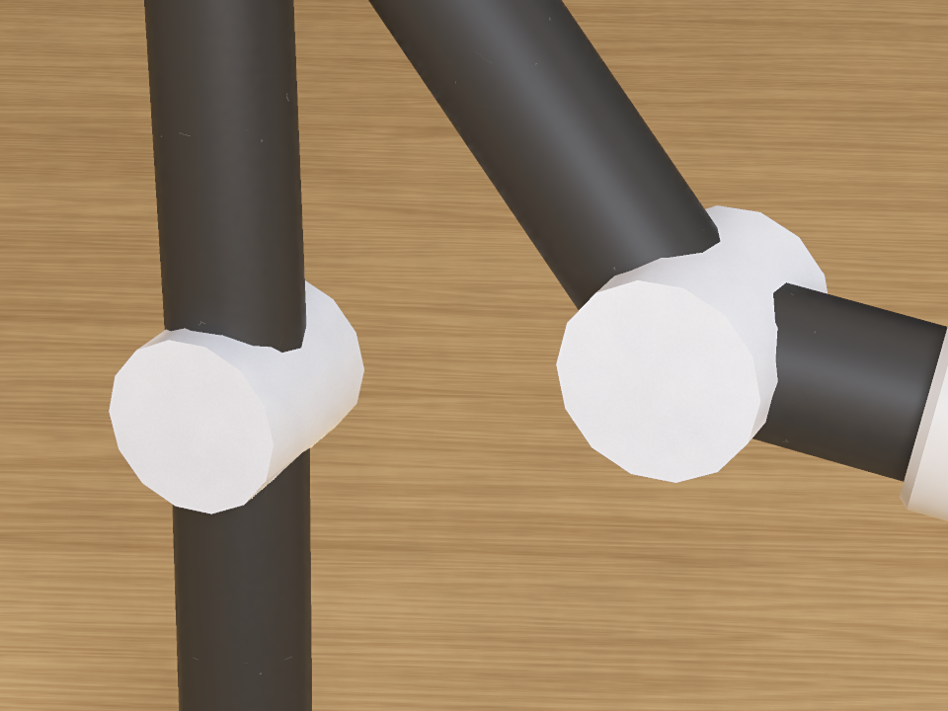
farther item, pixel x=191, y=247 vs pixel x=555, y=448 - Pixel x=555, y=448.
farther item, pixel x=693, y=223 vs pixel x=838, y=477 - Pixel x=838, y=477.
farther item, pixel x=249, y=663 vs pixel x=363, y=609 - Pixel x=363, y=609.
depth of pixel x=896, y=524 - 4.2 feet.
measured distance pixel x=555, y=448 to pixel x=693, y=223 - 1.8 feet.
